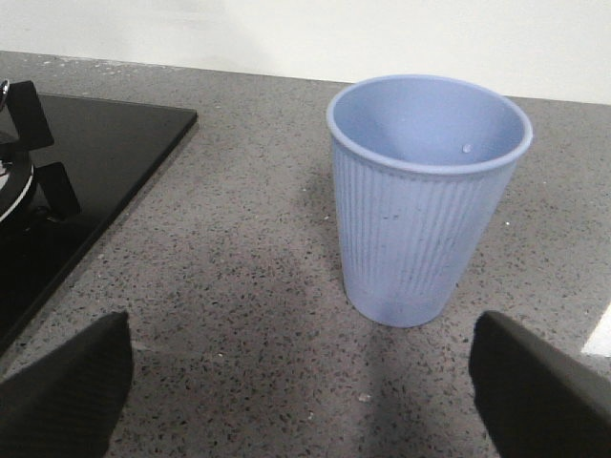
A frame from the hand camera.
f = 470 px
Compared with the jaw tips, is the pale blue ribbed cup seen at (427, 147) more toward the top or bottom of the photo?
Top
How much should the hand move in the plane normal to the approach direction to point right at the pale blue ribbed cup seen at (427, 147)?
0.058 m to the right, then 0.021 m up
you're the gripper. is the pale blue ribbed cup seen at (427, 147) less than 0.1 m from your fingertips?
Nope
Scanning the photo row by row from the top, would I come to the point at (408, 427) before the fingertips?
Nope
